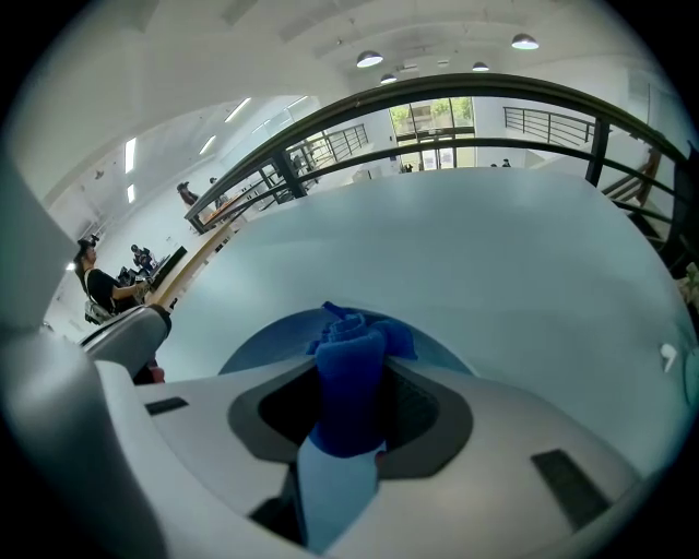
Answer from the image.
The distance from the camera to the rolled blue cloth at [350, 366] is 8.0 cm.
The spot at [407, 376] is at a depth of 6.9 cm.
The picture puts the spot at [268, 186] at a depth of 230.4 cm.
From where the picture was taken, the spot at [401, 256] is about 21.1 cm away.
The range from the camera to the spot at [304, 219] is 40.7 cm.
The scene depth at the spot at [494, 195] is 23.1 cm.
